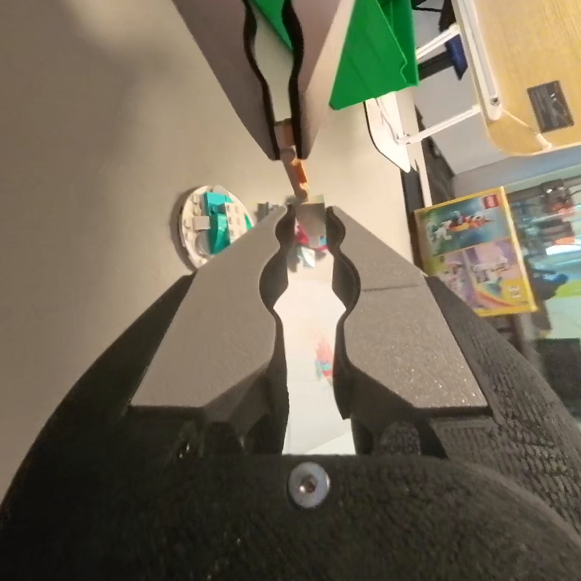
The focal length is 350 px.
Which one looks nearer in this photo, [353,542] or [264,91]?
[353,542]

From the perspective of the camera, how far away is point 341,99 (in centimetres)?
38.7

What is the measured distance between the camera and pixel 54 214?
0.160 m

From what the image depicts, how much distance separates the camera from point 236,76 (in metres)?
0.112

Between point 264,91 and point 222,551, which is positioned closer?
point 222,551

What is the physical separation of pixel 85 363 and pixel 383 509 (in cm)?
15.1

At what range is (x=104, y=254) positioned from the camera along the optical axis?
17.5 cm

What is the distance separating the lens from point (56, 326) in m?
0.157

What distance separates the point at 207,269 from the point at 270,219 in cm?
3.1

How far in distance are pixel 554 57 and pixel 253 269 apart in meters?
0.582

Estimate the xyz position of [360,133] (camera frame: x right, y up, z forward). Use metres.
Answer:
(0.099, 0.225, 0.466)

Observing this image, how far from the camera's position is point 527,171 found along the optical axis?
4.420 metres

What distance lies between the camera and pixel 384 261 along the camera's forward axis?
99mm

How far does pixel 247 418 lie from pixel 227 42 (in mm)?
112

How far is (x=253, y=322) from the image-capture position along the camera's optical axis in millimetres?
84

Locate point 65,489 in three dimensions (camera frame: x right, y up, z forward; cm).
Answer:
(-3.4, -2.9, 6.1)

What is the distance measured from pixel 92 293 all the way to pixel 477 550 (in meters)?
0.170

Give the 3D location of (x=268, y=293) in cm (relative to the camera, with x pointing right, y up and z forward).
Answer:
(-0.6, 0.0, 10.0)

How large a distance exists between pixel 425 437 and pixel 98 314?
15.4 cm

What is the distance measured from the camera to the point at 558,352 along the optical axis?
277.2cm
